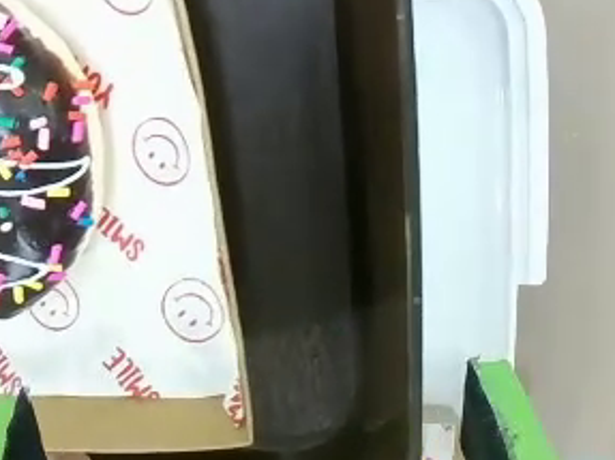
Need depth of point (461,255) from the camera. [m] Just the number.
0.431
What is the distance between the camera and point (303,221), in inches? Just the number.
7.6
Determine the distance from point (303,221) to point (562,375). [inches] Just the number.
13.0
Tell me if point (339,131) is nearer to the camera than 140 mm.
no
